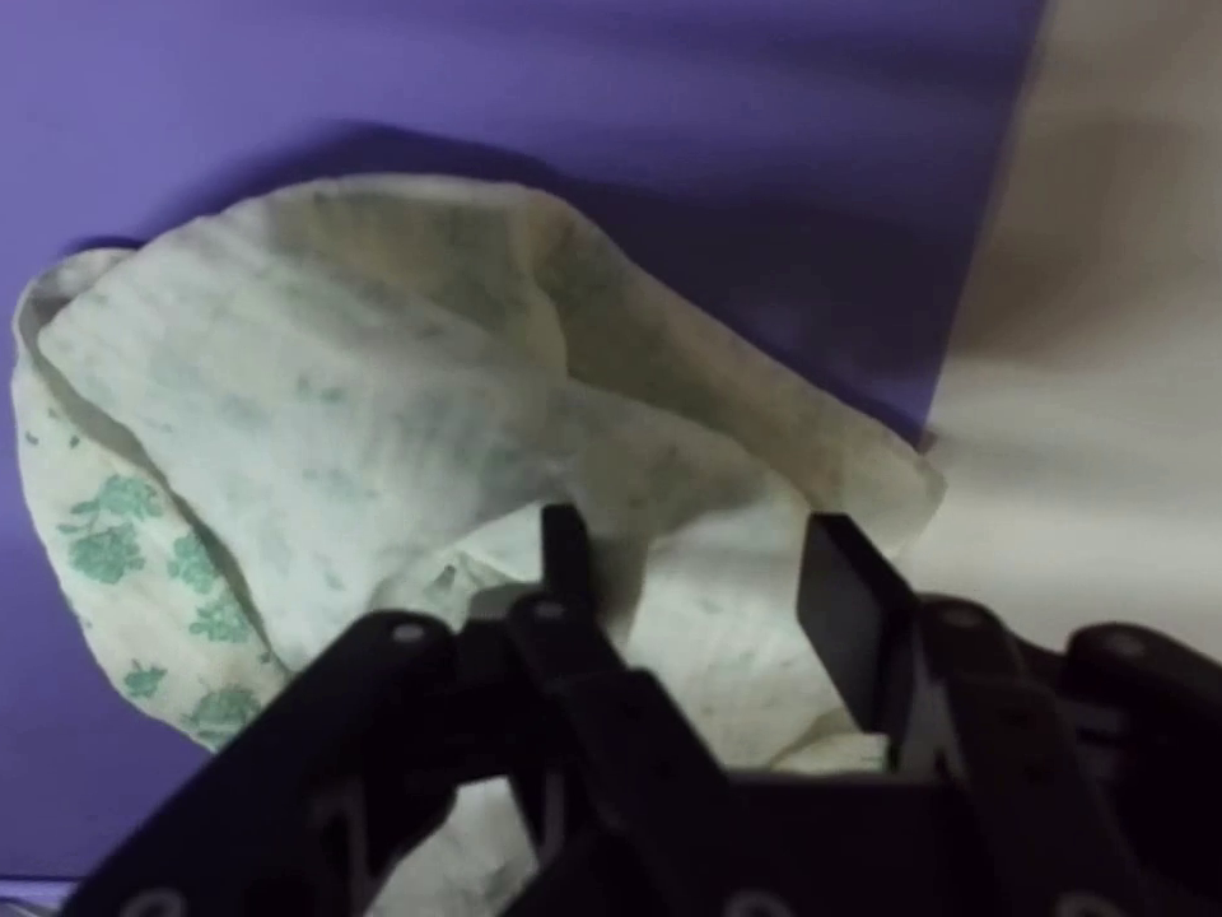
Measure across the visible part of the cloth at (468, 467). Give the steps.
Real size ≈ 19.8 cm
Edge pixels: (19, 450), (941, 486)
Size in pixels = √((941 - 19)² + (486 - 450)²) = 923 px
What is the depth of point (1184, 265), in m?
0.200
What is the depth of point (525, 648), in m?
0.118
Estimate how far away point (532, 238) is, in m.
0.186
